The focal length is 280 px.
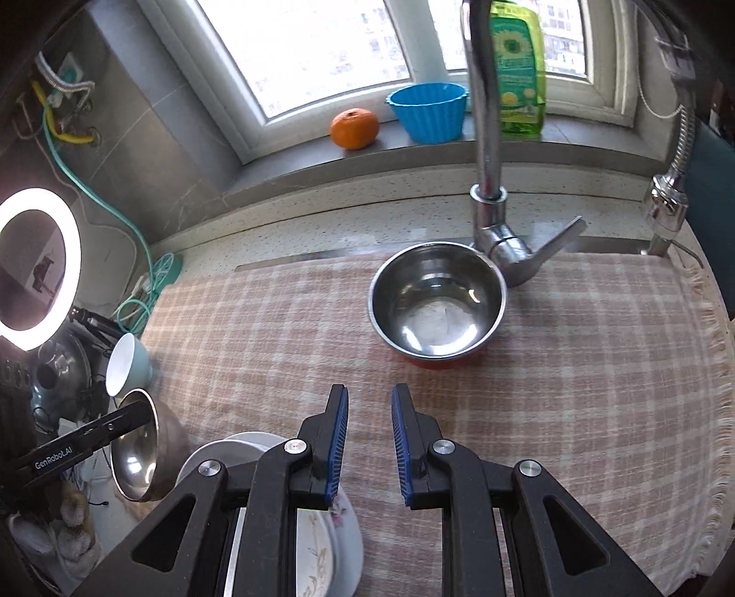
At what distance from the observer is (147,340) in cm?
40.8

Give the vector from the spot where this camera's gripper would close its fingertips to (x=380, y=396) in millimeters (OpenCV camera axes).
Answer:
(9, 33, 119)

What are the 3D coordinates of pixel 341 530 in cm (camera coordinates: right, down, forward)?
(-2.2, 16.6, 17.7)

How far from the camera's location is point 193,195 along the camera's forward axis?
44.5 centimetres

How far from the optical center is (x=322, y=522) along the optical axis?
169 millimetres

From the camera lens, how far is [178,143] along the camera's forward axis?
331 mm

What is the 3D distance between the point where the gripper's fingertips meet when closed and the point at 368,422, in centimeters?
12.4

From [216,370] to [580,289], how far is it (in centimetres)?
43.6

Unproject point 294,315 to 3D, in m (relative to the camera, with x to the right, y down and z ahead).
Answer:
(-0.086, -0.004, 0.323)

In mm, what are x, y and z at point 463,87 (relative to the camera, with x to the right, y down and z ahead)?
(130, -319, 277)

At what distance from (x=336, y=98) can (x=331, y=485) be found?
538 mm

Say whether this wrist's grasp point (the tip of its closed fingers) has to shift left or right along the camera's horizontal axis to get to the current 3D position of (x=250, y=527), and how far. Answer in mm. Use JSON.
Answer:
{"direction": "left", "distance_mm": 28}

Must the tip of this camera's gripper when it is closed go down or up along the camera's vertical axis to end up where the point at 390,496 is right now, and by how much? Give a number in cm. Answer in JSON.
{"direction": "down", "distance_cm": 11.3}

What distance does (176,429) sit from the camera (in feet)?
0.85

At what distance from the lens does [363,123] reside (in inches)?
12.97

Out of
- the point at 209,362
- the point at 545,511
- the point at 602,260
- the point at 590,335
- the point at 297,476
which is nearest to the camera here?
the point at 545,511

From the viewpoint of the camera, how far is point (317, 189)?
0.42m

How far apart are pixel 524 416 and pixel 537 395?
22 mm

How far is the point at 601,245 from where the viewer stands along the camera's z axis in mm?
272

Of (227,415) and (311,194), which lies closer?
(227,415)

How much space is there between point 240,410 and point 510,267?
1.027ft

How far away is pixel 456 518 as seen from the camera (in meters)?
0.05

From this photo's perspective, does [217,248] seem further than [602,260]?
Yes

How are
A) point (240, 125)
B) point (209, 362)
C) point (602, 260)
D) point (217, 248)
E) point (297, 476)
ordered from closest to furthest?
point (297, 476) < point (602, 260) < point (209, 362) < point (240, 125) < point (217, 248)

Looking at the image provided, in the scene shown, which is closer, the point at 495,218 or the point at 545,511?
the point at 545,511

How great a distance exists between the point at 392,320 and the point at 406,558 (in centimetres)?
21.2

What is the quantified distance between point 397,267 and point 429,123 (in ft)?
0.71
